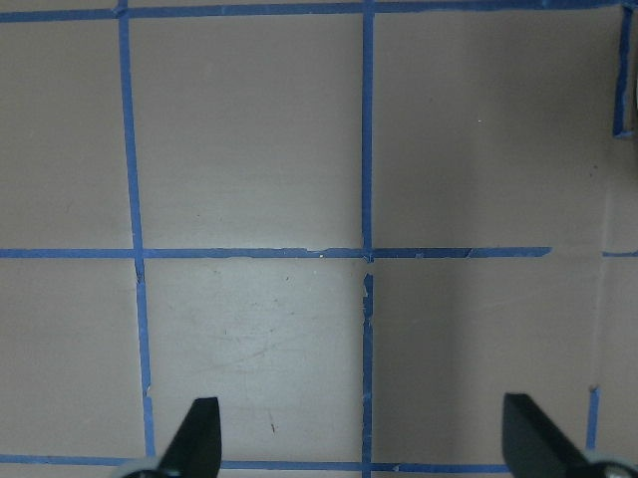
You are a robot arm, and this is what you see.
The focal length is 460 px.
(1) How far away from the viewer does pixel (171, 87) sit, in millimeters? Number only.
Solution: 463
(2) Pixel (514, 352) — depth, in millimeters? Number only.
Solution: 489
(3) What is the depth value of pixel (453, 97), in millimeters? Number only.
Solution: 455
